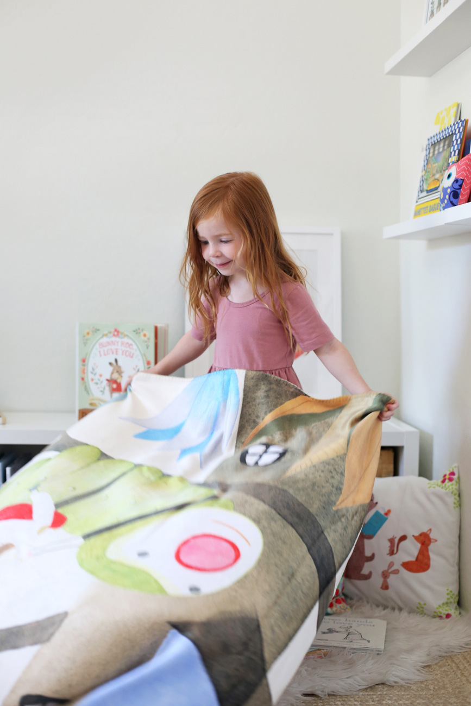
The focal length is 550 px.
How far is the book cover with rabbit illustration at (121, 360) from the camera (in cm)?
175.6
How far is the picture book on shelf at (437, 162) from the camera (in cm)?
140.7
